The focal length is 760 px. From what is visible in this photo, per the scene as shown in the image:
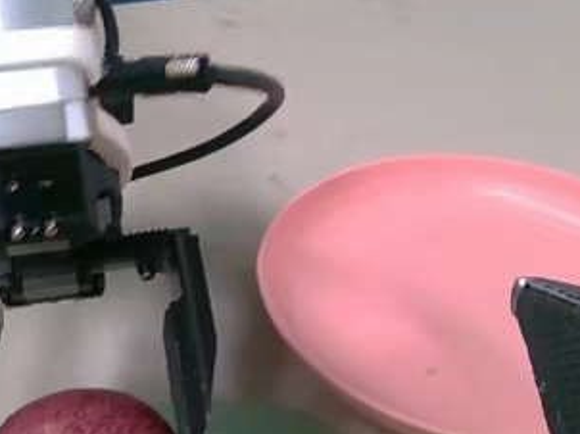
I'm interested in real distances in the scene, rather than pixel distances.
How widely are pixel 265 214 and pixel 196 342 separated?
173mm

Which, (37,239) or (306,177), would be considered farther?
(306,177)

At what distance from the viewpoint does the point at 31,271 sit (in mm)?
235

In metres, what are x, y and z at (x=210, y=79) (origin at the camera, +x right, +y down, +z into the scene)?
(-0.025, -0.042, 0.236)

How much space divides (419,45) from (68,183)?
0.438m

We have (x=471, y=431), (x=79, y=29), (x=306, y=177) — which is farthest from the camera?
(x=306, y=177)

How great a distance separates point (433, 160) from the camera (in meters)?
0.406

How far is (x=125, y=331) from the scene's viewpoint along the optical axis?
1.056ft

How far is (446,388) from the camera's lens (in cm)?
29.8

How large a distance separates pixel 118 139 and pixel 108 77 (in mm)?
19

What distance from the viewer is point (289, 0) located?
69.1 cm

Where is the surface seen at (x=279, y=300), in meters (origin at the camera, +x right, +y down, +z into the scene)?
(-0.005, 0.036, 0.328)

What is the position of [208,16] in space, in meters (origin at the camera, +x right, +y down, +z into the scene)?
(-0.071, -0.171, 0.659)

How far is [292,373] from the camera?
12.01 inches

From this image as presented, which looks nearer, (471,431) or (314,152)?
(471,431)

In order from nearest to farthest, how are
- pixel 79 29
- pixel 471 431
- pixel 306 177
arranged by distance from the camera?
1. pixel 79 29
2. pixel 471 431
3. pixel 306 177

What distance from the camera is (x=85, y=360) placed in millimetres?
307

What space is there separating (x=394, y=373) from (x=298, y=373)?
0.038 m

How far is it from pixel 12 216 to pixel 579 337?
0.165 m

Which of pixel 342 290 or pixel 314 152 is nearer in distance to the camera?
pixel 342 290

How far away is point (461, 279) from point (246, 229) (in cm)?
10.8

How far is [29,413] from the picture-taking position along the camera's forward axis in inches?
8.53

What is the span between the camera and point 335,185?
0.386 m
